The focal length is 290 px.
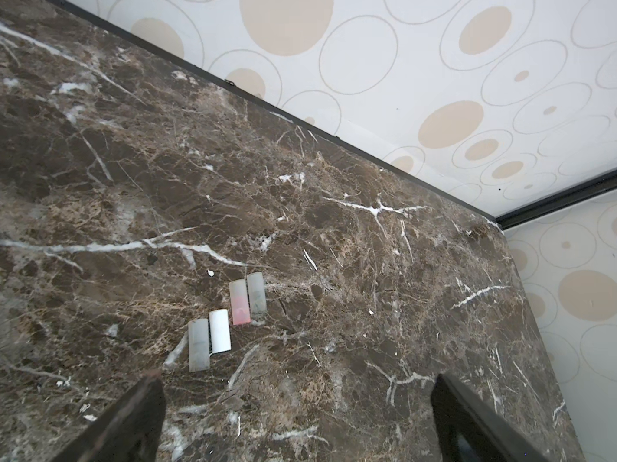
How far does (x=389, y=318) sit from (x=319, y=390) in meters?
0.14

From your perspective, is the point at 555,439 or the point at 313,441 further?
the point at 555,439

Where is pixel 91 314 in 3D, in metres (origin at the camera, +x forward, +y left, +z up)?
(0.200, 0.152, -0.055)

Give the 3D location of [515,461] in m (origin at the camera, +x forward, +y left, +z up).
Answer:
(0.063, -0.043, -0.045)

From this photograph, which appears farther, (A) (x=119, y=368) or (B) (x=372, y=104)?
(B) (x=372, y=104)

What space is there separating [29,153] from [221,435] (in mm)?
246

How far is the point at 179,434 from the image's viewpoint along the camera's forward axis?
0.679ft

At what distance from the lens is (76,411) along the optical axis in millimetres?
179

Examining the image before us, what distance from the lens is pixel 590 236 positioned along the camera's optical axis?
2.240 ft

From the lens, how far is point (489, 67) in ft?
1.37

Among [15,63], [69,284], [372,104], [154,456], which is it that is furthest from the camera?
[372,104]

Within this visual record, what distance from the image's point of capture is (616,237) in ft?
2.13

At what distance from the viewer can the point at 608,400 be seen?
617mm

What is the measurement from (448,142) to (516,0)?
227mm

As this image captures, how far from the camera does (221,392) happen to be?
23.4 centimetres

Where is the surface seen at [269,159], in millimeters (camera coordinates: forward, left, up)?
(357, 48, 83)

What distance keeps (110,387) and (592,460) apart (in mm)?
895

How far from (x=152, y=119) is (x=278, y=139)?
0.15 metres

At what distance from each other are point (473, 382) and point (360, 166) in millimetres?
351

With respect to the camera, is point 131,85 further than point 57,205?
Yes

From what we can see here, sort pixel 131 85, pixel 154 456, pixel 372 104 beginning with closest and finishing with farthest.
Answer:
pixel 154 456 < pixel 131 85 < pixel 372 104

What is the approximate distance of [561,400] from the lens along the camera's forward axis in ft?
1.98

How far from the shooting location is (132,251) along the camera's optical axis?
9.02 inches
